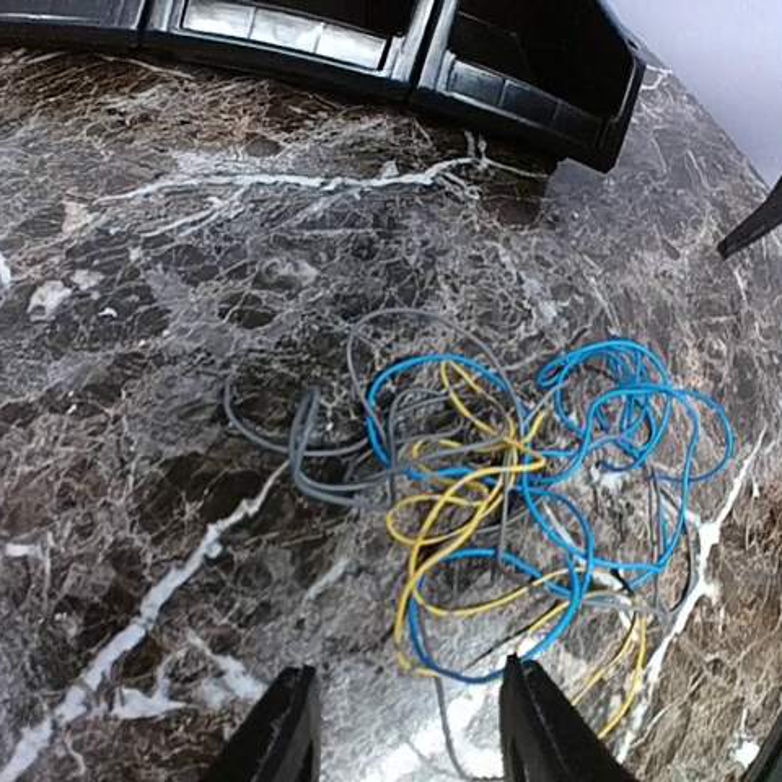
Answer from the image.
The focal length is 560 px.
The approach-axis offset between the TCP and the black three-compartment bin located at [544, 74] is 30.8 centimeters.
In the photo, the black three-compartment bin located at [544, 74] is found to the right of the gripper.
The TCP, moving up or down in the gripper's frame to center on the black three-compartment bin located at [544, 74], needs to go 14.9 centimeters up.
